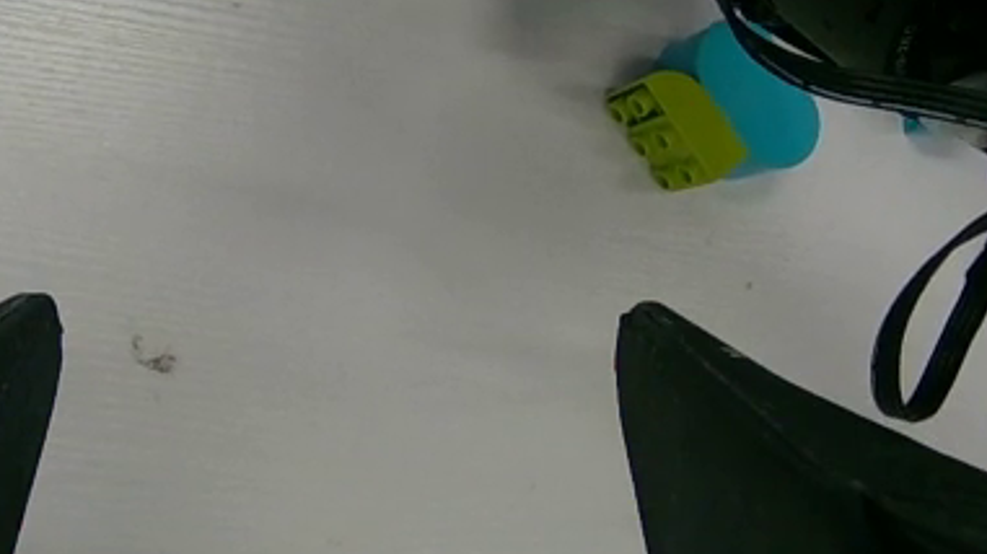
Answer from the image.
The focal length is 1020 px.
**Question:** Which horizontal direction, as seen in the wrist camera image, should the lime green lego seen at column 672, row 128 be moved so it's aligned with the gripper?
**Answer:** Left

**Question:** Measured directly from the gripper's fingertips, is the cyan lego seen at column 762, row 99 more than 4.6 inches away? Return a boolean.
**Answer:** True

